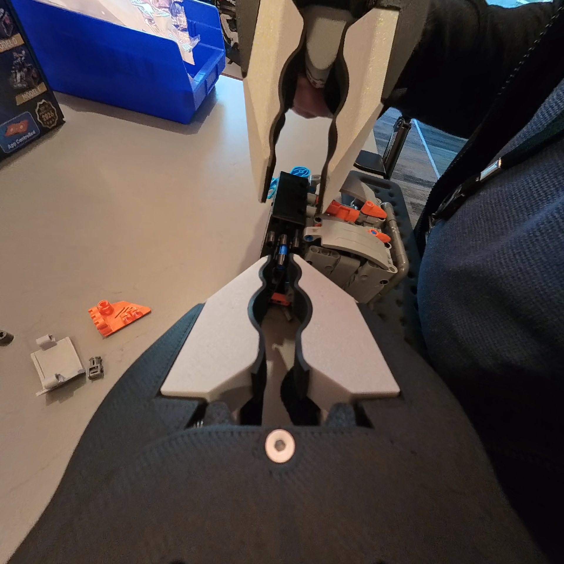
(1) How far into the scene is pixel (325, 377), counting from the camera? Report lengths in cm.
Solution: Pixel (325, 377) sits about 6.7 centimeters away.
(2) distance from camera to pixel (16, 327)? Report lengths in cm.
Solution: Looks like 18.7 centimeters.
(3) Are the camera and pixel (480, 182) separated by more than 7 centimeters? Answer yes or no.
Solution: Yes.
